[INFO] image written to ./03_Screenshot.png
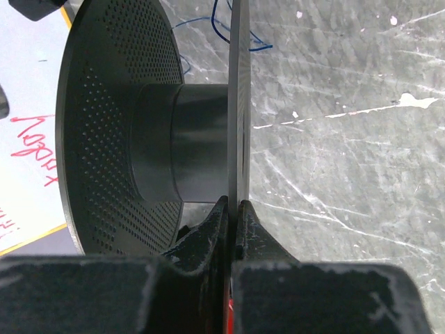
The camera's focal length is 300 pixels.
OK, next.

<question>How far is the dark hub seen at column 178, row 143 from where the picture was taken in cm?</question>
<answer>16.8</answer>
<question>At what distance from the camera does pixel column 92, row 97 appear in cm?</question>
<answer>13.5</answer>
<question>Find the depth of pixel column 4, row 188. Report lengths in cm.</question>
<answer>47.7</answer>
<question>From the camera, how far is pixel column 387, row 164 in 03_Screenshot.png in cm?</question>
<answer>33.7</answer>
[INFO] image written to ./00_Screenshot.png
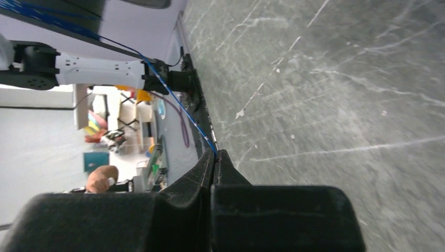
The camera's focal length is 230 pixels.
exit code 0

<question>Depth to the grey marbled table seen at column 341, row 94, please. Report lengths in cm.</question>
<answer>27.8</answer>
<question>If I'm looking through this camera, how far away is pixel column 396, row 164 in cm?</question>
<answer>22.6</answer>
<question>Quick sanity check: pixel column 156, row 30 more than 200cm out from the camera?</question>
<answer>No.</answer>
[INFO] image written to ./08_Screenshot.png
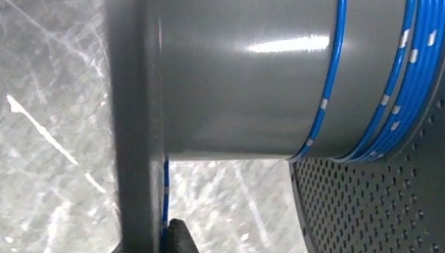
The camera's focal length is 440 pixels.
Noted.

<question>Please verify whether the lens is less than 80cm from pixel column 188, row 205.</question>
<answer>Yes.</answer>
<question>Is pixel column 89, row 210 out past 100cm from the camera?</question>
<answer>No.</answer>
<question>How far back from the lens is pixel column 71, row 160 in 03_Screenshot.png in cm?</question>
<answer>12.4</answer>
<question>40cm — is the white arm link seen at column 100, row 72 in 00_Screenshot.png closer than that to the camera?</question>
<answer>No.</answer>
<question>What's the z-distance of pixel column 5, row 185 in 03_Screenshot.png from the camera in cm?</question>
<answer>47.6</answer>
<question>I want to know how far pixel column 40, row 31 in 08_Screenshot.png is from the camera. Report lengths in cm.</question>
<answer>47.4</answer>
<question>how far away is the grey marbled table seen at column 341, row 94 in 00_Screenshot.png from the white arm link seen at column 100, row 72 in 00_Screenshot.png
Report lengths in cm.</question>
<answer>53.9</answer>
